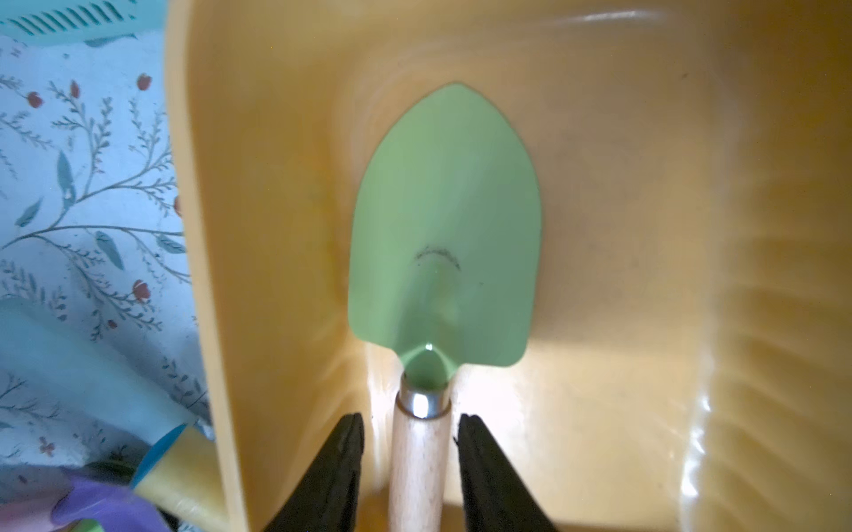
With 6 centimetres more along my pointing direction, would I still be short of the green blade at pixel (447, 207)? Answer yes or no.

No.

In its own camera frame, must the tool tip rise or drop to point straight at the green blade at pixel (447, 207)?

Up.

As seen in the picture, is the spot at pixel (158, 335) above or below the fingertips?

Above.

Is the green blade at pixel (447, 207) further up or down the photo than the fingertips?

Up.

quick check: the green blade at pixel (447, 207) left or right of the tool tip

Right.

